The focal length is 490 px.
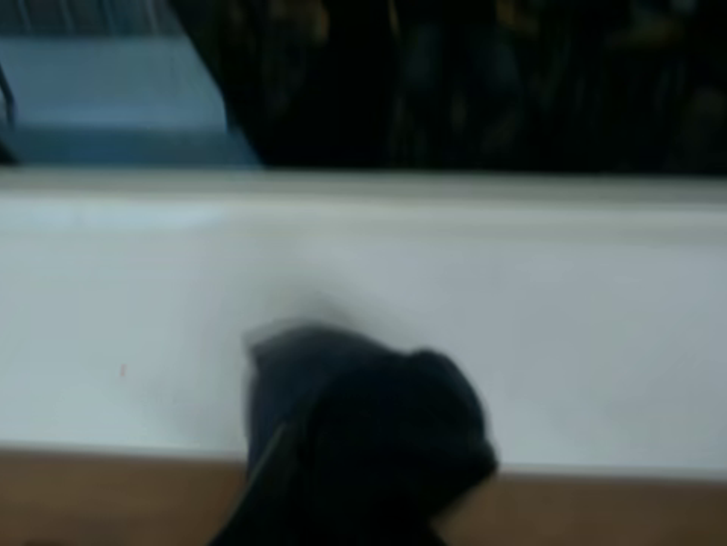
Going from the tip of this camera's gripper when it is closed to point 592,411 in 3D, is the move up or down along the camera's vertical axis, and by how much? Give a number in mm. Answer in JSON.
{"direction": "down", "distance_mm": 116}

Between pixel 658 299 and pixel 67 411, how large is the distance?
0.634 m

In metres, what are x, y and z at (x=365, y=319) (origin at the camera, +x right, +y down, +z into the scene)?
(0.001, 0.043, 0.457)

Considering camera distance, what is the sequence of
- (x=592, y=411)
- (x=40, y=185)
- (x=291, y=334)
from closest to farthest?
(x=40, y=185)
(x=291, y=334)
(x=592, y=411)

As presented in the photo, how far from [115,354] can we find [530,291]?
411 mm

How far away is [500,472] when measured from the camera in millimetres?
623

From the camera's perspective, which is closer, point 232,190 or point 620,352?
point 232,190

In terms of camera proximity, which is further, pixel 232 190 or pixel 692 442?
pixel 692 442

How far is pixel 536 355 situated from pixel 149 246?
14.68 inches

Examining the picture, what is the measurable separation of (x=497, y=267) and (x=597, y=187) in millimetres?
99

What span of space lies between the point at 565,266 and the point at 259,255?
0.832 ft

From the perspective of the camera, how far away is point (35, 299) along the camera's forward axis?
442 millimetres

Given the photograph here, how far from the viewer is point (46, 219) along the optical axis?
0.386 meters

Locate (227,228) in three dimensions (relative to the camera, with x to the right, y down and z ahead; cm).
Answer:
(-11.1, -3.6, 39.3)

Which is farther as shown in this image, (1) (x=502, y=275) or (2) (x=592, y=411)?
(2) (x=592, y=411)

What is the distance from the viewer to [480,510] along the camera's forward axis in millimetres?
583

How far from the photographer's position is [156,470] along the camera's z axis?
59.2 cm

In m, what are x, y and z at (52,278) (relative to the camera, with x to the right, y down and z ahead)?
(-0.285, 0.005, 0.426)

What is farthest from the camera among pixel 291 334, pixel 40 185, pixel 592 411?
pixel 592 411

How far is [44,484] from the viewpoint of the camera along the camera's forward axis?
566 mm

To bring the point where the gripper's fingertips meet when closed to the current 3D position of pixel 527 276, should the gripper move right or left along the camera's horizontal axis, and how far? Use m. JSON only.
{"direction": "right", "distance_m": 0.145}

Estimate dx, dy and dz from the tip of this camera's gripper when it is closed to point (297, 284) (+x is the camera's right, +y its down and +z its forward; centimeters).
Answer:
(-5.0, -2.4, 33.5)

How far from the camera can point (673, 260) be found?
416mm

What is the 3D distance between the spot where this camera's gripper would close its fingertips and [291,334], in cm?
38.3

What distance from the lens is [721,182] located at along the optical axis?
41.7cm

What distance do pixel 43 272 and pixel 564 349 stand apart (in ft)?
1.608

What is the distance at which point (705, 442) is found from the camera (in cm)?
58.6
